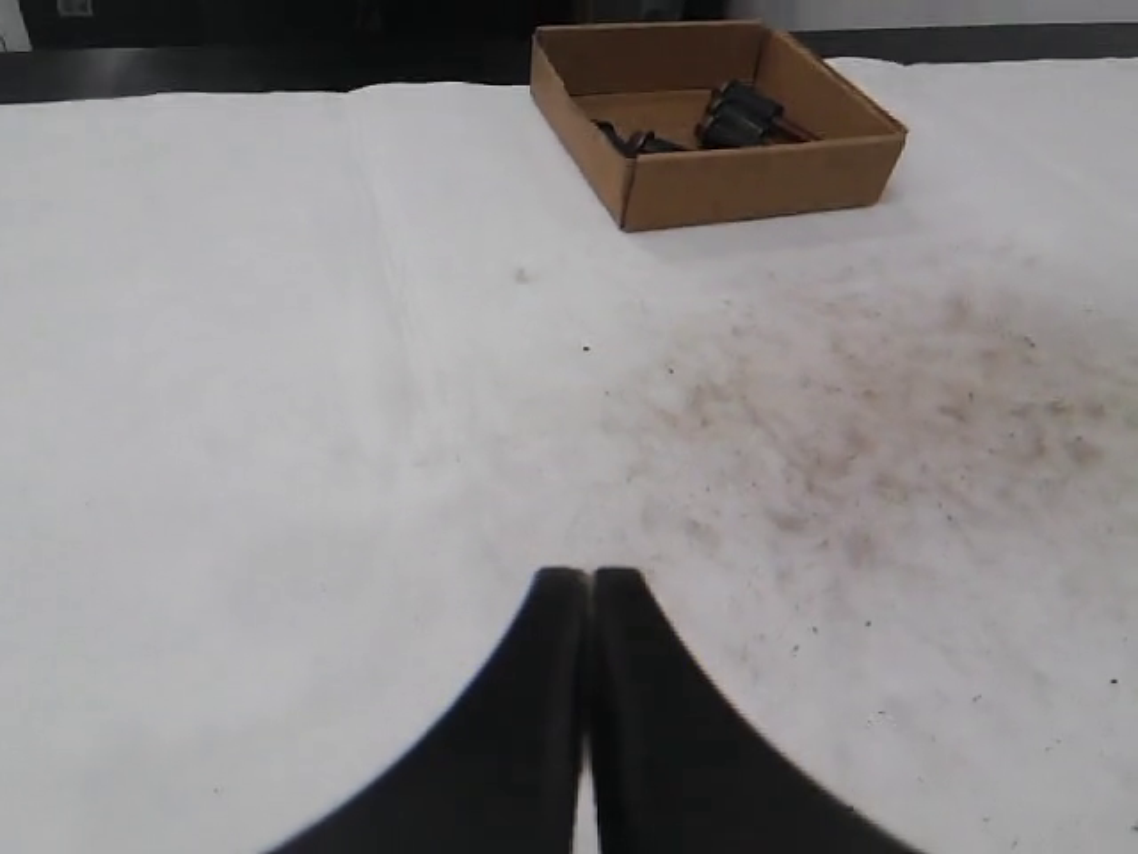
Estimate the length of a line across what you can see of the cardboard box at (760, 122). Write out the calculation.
Real span: about 18.2 cm
Edges: (553, 129), (894, 119)
Span in pixels = sqrt((894 - 553)^2 + (129 - 119)^2) = 341 px
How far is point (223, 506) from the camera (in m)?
0.278
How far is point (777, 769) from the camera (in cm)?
7.3
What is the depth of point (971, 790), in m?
0.239
